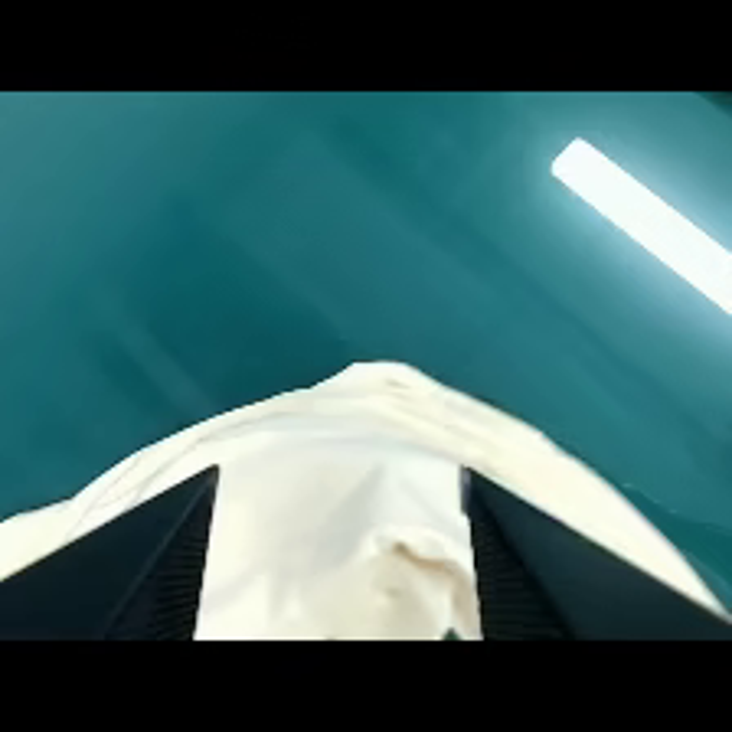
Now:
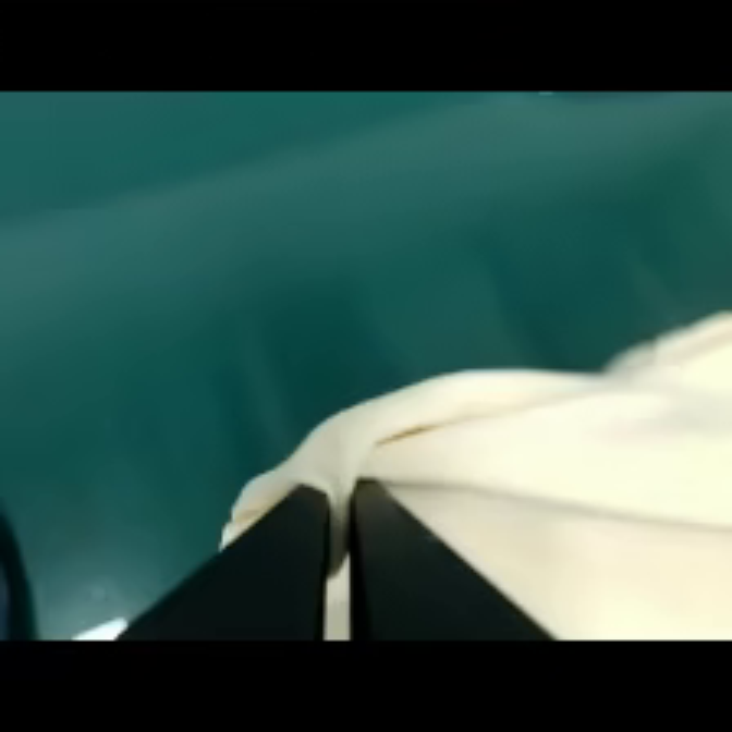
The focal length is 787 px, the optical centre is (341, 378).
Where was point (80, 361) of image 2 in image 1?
out of view
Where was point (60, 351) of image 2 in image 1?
out of view
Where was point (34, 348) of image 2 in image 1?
out of view
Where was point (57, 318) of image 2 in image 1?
out of view
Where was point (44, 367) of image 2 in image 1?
out of view
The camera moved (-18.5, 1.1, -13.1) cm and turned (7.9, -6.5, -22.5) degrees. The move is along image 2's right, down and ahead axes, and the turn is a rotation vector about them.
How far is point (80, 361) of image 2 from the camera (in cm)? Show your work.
In image 1: out of view, so can't triangulate
Depth ~ 61.4 cm
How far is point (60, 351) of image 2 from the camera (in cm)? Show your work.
In image 1: out of view, so can't triangulate
Depth ~ 61.6 cm
